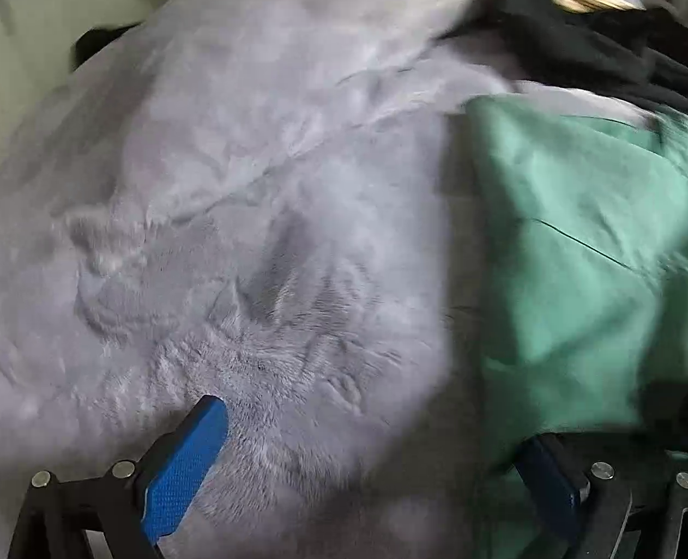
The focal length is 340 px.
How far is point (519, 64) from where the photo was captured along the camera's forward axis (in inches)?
12.61

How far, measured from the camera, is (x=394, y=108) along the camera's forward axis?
208mm

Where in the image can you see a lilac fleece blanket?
(249, 258)

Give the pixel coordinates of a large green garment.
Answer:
[604,269]

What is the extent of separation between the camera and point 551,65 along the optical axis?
28.2 cm

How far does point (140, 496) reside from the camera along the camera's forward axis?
0.053 m

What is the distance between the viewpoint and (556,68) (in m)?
0.279

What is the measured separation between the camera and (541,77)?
298 millimetres

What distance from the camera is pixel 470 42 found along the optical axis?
34.5 centimetres
